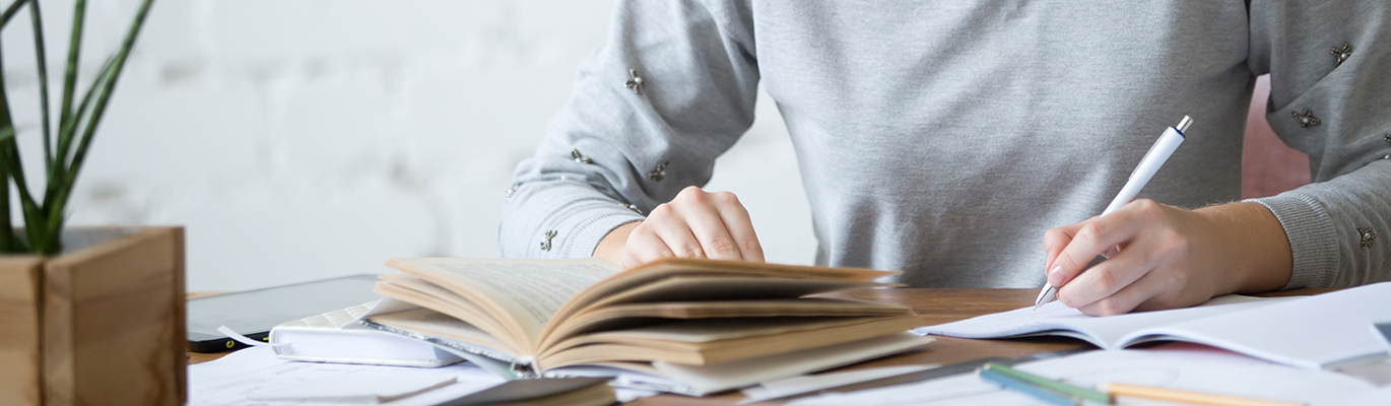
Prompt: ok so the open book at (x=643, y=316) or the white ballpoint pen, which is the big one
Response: The open book, I'd say.

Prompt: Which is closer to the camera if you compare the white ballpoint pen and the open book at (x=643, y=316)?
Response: The open book is closer.

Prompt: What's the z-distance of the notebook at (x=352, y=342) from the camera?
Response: It's about 565 mm away.

